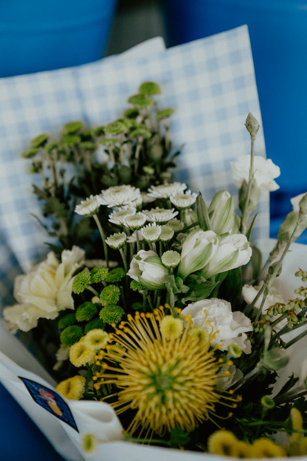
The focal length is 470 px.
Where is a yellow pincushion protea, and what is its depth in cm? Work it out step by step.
Position in the image: (160, 374)
Edges: (116, 329), (210, 418)
Size in the image = √((210 - 116)² + (418 - 329)²) = 129 px
Actual size ≈ 8.9 cm
Distance = focal length · actual size / size in the image = 470 · 8.9 / 129 = 32.4 cm
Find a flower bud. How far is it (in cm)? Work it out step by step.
Position in the image: (197, 251)
Edges: (179, 275), (212, 230)
Size in the image = √((212 - 179)² + (275 - 230)²) = 56 px
Actual size ≈ 3.9 cm
Distance = focal length · actual size / size in the image = 470 · 3.9 / 56 = 32.7 cm
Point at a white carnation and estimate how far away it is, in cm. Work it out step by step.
Position in the image: (221, 322)
Edges: (191, 303), (251, 347)
Size in the image = √((251 - 191)² + (347 - 303)²) = 74 px
Actual size ≈ 5.4 cm
Distance = focal length · actual size / size in the image = 470 · 5.4 / 74 = 34.3 cm
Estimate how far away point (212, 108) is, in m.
0.493
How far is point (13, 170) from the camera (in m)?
0.499
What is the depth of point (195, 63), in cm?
48.7
